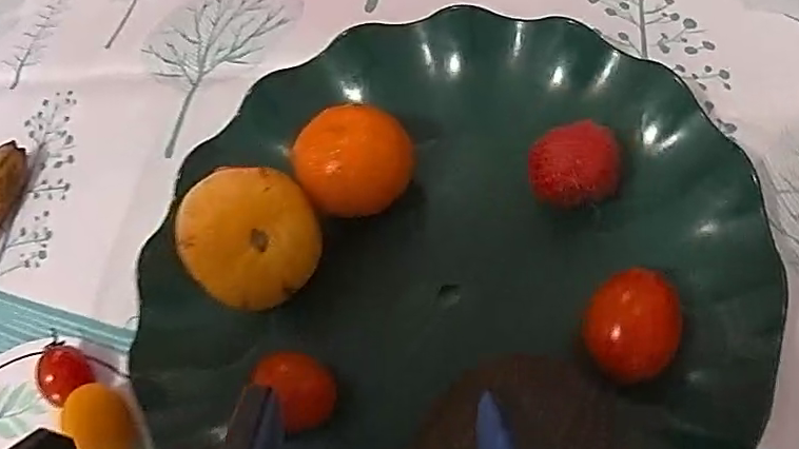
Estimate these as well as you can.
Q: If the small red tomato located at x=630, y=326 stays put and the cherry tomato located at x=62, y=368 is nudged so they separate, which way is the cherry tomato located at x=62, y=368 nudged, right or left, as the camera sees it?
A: left
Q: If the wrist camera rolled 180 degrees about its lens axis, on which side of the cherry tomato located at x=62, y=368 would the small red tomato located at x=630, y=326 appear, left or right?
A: left
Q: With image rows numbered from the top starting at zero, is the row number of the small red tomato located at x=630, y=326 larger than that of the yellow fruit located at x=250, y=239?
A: yes
